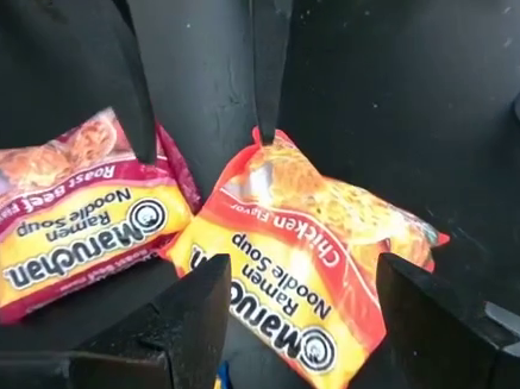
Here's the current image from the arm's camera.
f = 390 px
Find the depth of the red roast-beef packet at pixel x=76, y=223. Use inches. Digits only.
9.0
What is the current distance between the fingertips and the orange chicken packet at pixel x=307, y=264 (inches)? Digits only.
3.7
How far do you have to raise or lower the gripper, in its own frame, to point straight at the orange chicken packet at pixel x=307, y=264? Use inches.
1.7 down
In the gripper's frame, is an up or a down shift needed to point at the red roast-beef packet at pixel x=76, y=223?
down
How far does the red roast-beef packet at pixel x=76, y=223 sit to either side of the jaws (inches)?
5.1 left
